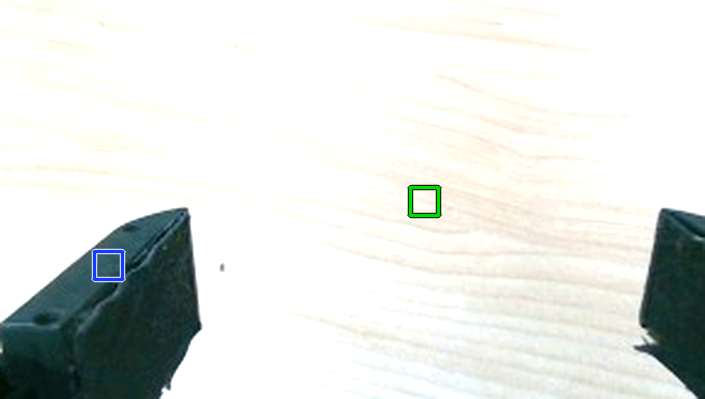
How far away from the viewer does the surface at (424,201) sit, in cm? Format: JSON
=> {"answer_cm": 21.1}
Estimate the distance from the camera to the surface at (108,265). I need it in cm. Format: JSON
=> {"answer_cm": 7.5}
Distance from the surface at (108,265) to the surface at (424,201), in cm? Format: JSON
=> {"answer_cm": 15.0}
